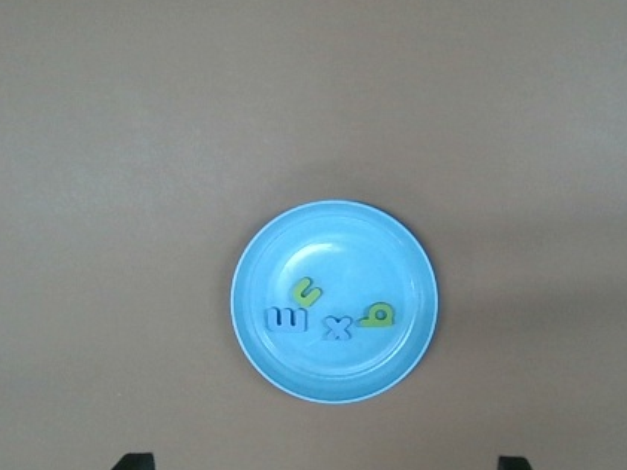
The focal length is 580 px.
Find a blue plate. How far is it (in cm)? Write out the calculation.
Pixel: (358, 244)
Opposite edges: (231, 302), (438, 302)
Span in the image = 438 − 231 = 207 px
Physical span ≈ 20.0 cm
Distance = focal length × physical span / span in the image = 580 × 20.0 / 207 = 56.0 cm
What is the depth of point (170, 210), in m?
0.56
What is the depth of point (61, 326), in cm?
57.6
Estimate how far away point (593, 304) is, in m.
0.59
